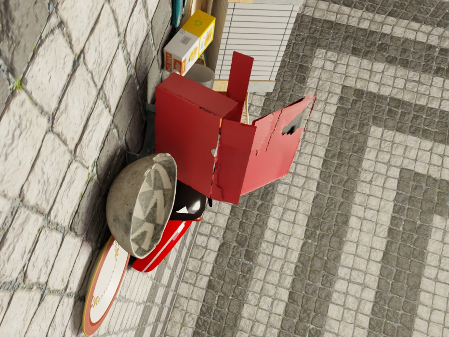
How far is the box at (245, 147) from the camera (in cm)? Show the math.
Edges: (156, 97), (316, 97)
Real size ≈ 28.0 cm
Size in the image = 316 − 156 = 160 px
Focal length ≈ 440 px
Distance from the camera = focal length × real size ÷ size in the image = 440 × 28.0 ÷ 160 = 77.0 cm
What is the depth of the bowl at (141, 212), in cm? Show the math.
Edges: (161, 152), (134, 257)
Real size ≈ 18.2 cm
Size in the image = √((161 − 134)² + (257 − 152)²) = 108 px
Distance from the camera = focal length × real size ÷ size in the image = 440 × 18.2 ÷ 108 = 74.1 cm
